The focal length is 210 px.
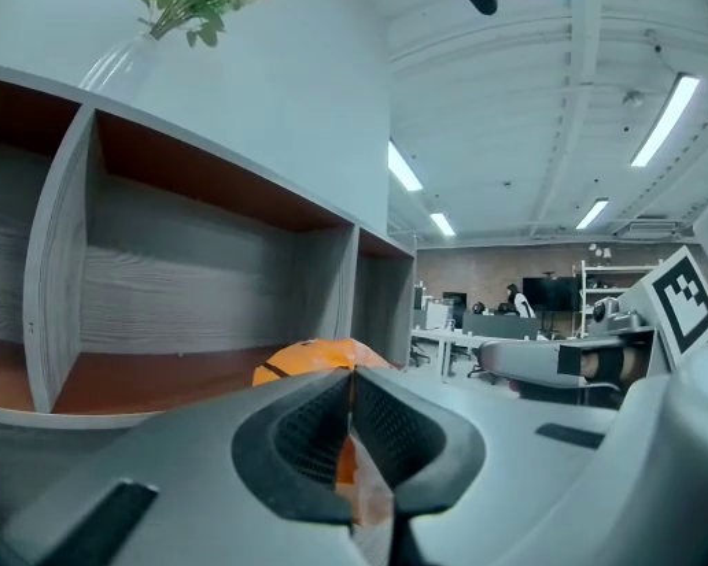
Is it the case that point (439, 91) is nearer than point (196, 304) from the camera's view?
No

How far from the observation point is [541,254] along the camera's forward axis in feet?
12.19

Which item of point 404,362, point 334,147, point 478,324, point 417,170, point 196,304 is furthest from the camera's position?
point 417,170

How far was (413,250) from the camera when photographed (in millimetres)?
497

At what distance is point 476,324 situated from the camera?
7.105ft

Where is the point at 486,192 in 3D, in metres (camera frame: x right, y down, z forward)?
(2.090, -1.387, 2.738)

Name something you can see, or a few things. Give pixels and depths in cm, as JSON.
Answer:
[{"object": "pack", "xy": [327, 355], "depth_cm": 11.8}]

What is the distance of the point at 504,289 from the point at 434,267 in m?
1.68

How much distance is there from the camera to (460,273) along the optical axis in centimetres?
442.2

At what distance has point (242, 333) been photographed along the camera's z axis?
29.3 centimetres

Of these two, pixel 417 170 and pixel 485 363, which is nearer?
pixel 485 363

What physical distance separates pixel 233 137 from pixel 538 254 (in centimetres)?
559.6

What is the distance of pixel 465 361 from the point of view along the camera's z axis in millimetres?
3495

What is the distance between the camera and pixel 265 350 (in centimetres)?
30.9

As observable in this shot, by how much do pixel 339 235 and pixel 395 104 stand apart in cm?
204.7

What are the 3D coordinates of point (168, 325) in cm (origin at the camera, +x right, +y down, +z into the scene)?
(-23.1, 5.8, 20.8)

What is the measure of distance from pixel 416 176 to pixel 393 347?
2104mm

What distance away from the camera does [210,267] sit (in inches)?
9.82
